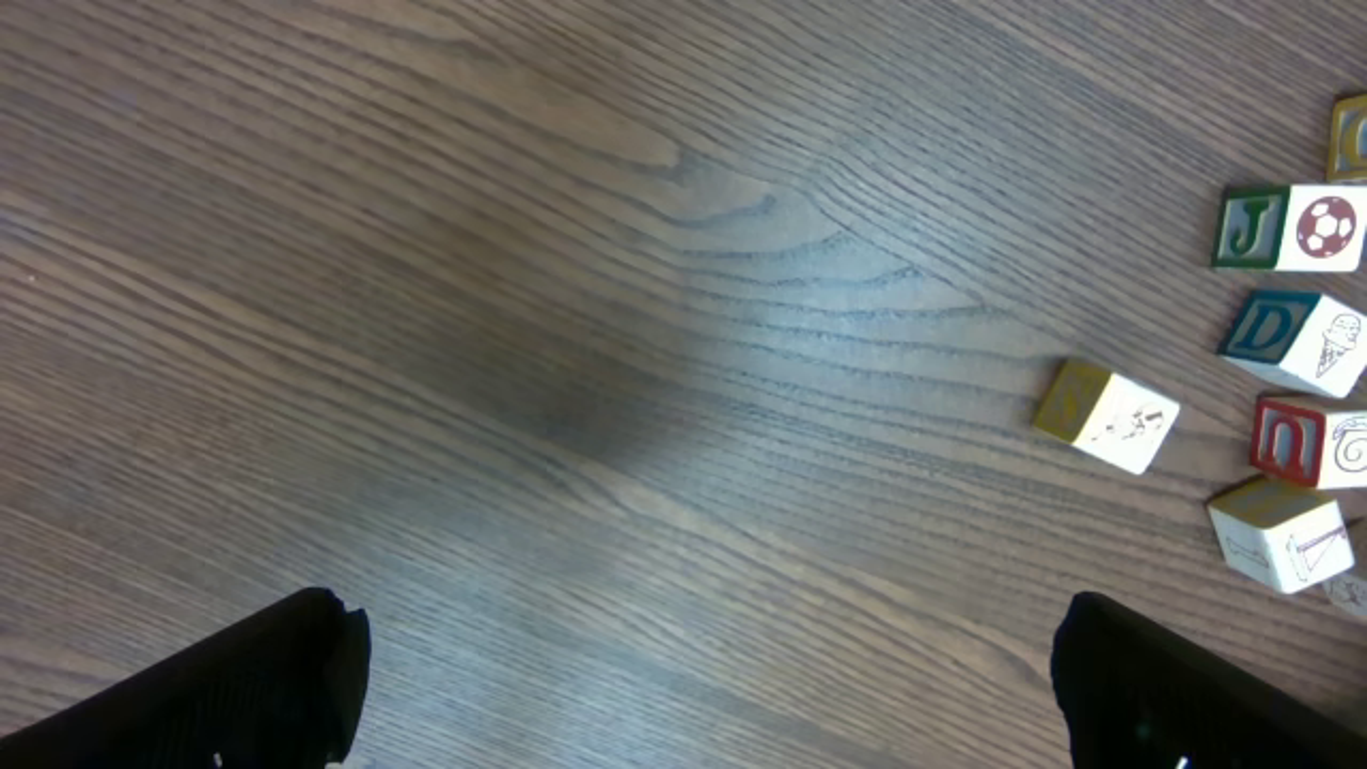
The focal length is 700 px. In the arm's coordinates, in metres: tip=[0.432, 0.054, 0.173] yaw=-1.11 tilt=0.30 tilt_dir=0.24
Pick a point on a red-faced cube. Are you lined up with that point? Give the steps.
Red-faced cube: at (1308, 428)
Going straight down, the gripper lands at: (652, 397)
Offset right in the picture ≈ 0.252 m
Offset up in the picture ≈ -0.008 m
Picture right, in the arm's axes = (cos(yaw), sin(yaw)) = (cos(-1.11), sin(-1.11)) = (0.445, -0.896)
Picture up, in the arm's axes = (-sin(yaw), cos(yaw)) = (0.896, 0.445)
Move = offset right · picture right + offset up · picture up = 0.252 · (0.445, -0.896) + (-0.008) · (0.896, 0.445) = (0.105, -0.229) m
Goal = tip + move = (0.432, 0.054) + (0.105, -0.229) = (0.537, -0.175) m
Distance to move = √(0.105² + (-0.229)²) = 0.252 m
Lined up (within 0.02 m)? 0.252 ≥ 0.02, so no
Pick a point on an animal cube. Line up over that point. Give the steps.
Animal cube: at (1103, 413)
Going straight down, the gripper lands at: (652, 397)
Offset right in the picture ≈ 0.162 m
Offset up in the picture ≈ 0.000 m
Picture right, in the arm's axes = (cos(yaw), sin(yaw)) = (cos(-1.11), sin(-1.11)) = (0.445, -0.896)
Picture up, in the arm's axes = (-sin(yaw), cos(yaw)) = (0.896, 0.445)
Move = offset right · picture right + offset up · picture up = 0.162 · (0.445, -0.896) + 0.000 · (0.896, 0.445) = (0.072, -0.145) m
Goal = tip + move = (0.432, 0.054) + (0.072, -0.145) = (0.504, -0.091) m
Distance to move = √(0.072² + (-0.145)²) = 0.162 m
Already lined up (within 0.02 m)? 0.162 ≥ 0.02, so no
